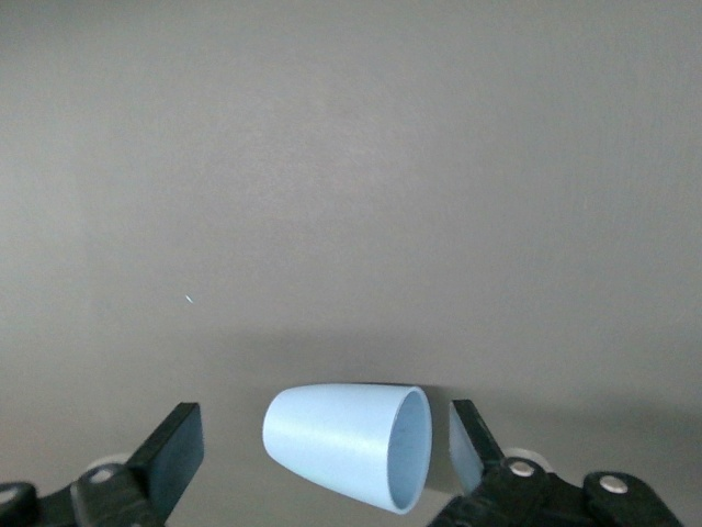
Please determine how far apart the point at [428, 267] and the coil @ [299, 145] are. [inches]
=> Not visible
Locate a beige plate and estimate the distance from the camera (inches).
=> Not found
What's the range from the camera to the cup? [inches]
=> Around 10.2 inches
Camera distance of the point at [294, 71]? [inches]
=> Around 13.1 inches
